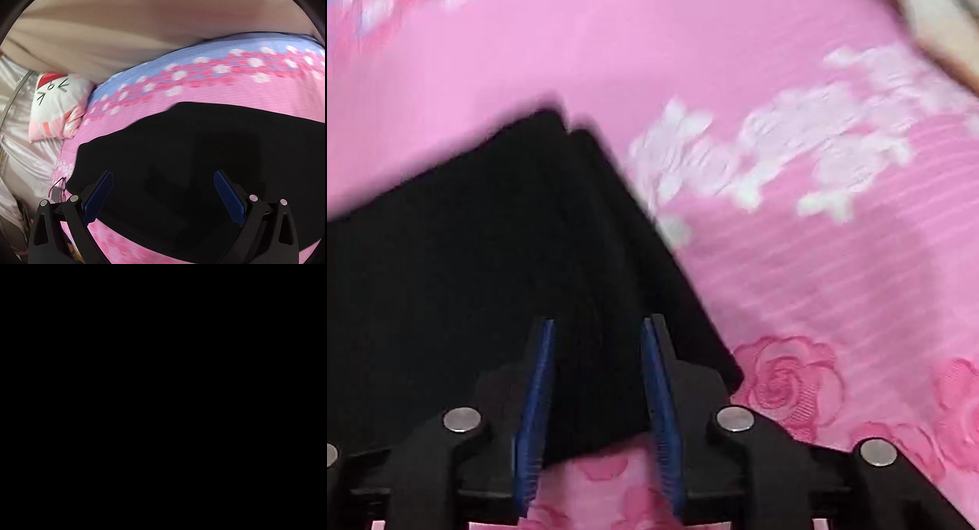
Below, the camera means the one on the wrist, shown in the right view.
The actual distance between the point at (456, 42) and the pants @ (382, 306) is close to sixteen centimetres.
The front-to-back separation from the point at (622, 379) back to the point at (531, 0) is nine centimetres.
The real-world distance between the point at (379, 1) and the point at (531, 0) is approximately thirteen centimetres.
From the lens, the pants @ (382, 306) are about eighteen centimetres away.
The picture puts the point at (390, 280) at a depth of eighteen centimetres.
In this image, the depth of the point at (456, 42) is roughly twenty-four centimetres.
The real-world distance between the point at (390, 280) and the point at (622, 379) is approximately eleven centimetres.
